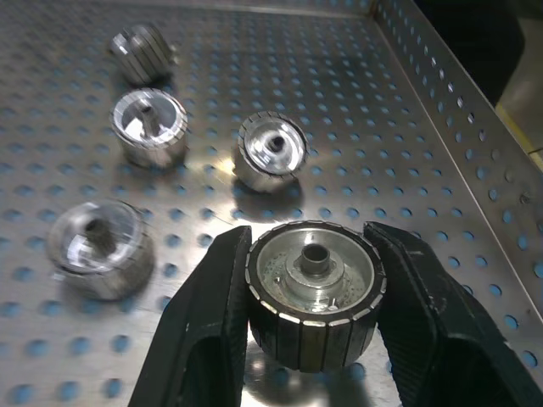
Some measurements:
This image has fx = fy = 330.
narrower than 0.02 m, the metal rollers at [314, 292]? no
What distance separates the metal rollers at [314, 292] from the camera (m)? 0.082
